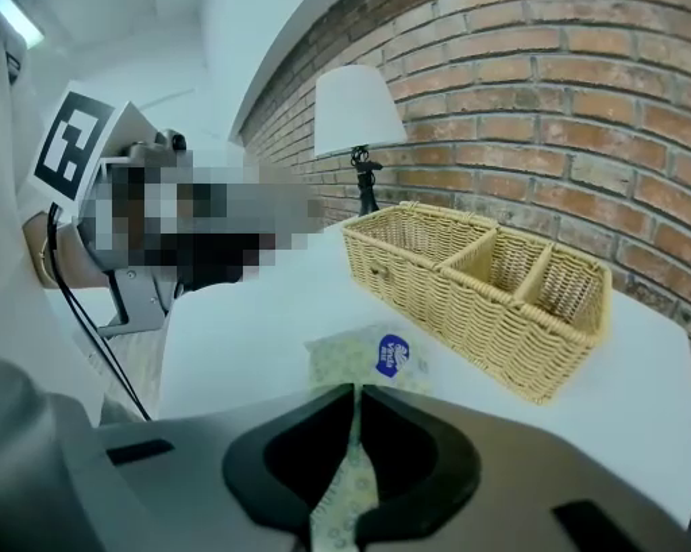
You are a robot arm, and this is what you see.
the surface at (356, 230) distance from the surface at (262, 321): 7.9 inches
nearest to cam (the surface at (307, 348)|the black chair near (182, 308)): can't see any black chair
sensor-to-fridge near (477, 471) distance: can't see any fridge
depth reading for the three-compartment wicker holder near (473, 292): 5.5 inches
